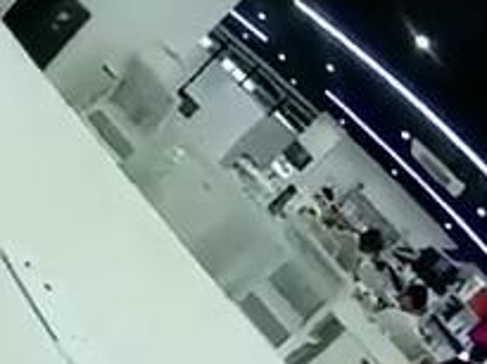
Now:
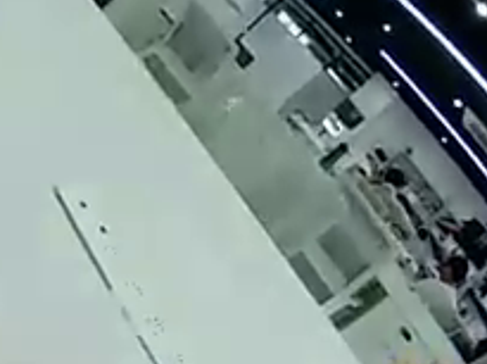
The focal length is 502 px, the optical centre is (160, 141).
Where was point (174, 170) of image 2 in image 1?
[117, 225]
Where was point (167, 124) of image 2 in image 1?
[110, 181]
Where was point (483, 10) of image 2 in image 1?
[423, 43]
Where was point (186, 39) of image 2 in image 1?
[130, 93]
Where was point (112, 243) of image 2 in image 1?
[57, 299]
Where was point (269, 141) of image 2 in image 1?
[216, 189]
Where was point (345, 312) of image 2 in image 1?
[303, 351]
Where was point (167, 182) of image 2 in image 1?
[110, 237]
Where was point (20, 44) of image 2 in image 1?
out of view
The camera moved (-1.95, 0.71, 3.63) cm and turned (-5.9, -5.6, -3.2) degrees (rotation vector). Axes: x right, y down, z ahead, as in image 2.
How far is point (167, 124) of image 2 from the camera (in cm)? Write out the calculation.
Match in image 1: (110, 181)
Lens distortion: small
With the camera's turn undone = (110, 181) rotated by (5.9, 5.6, 3.2) degrees = (159, 128)
Disparity in x = 159 − 167 = -8 px, too small to triangulate
Estimated depth ≈ 103.6 cm
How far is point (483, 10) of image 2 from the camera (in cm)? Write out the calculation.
Match in image 1: (423, 43)
Lens distortion: too large to triangulate
Estimated depth ≈ 361.1 cm
